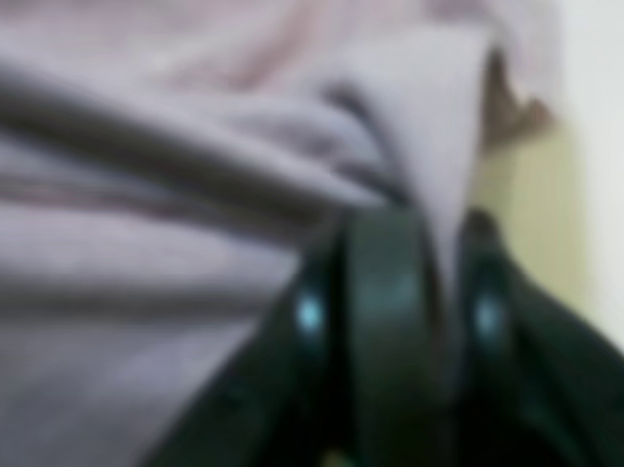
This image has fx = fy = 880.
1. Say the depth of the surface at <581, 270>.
The surface at <581, 270> is at a depth of 8.3 inches.
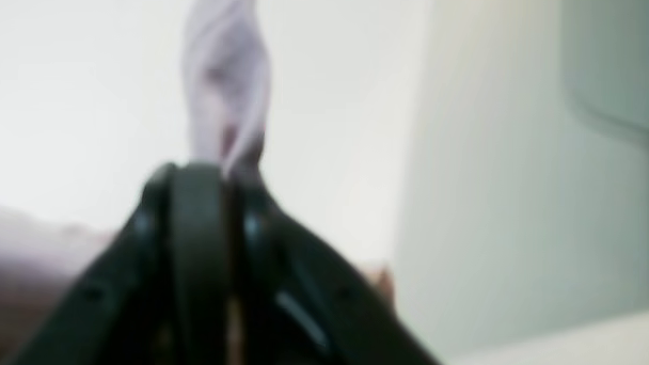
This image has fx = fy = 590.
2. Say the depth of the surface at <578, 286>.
The surface at <578, 286> is at a depth of 13.2 inches.
